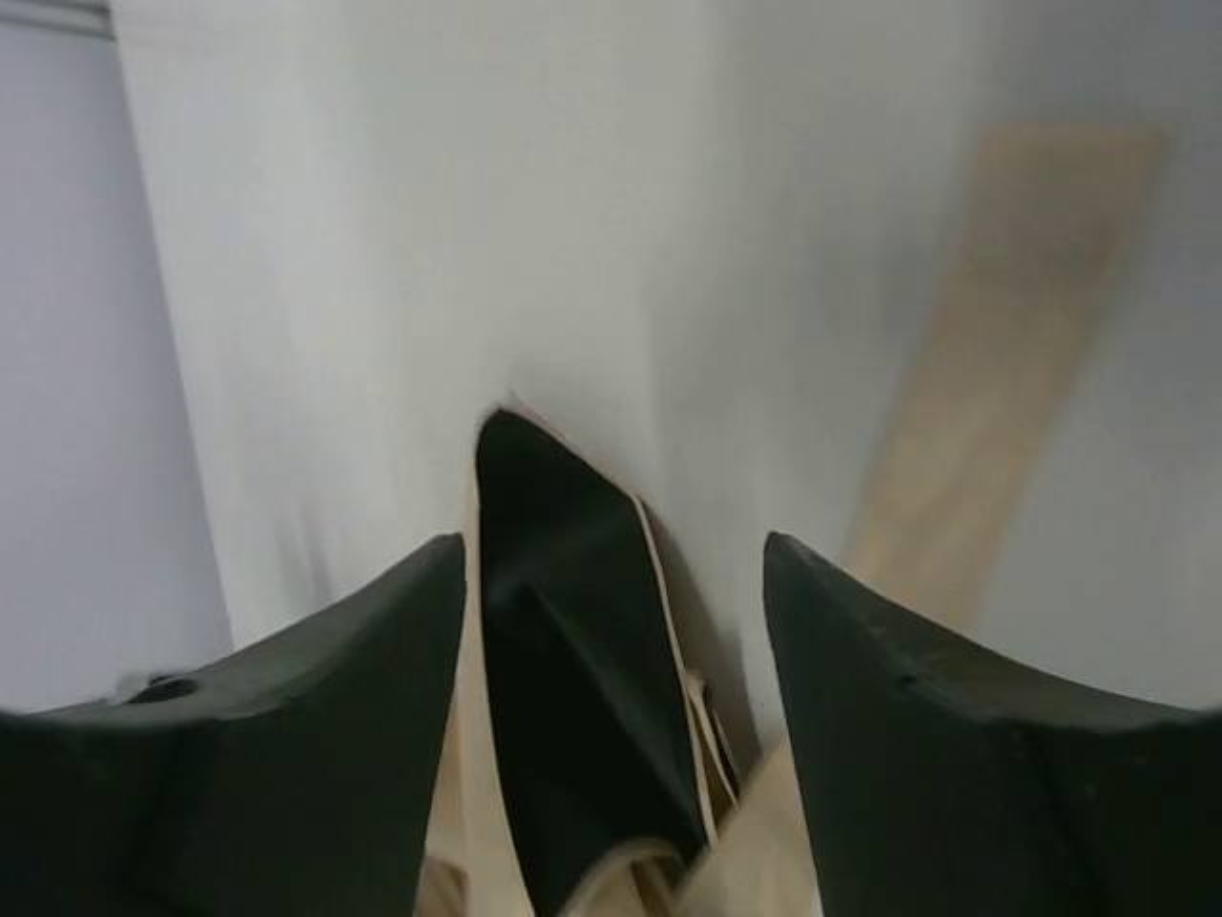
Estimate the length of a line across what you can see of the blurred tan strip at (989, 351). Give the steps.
Actual size ≈ 3.3 cm
Edges: (927, 325), (1070, 385)
Size in pixels = sqrt((1070 - 927)^2 + (385 - 325)^2) = 155 px
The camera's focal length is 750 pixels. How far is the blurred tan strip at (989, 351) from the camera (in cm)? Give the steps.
Distance = focal length * actual size / size in pixels = 750 * 3.3 / 155 = 16.0 cm
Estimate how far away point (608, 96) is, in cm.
23.4
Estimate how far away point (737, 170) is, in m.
0.205
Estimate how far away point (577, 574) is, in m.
0.215
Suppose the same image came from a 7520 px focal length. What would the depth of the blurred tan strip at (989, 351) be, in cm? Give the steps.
Distance = focal length * actual size / size in pixels = 7520 * 3.3 / 155 = 160.1 cm
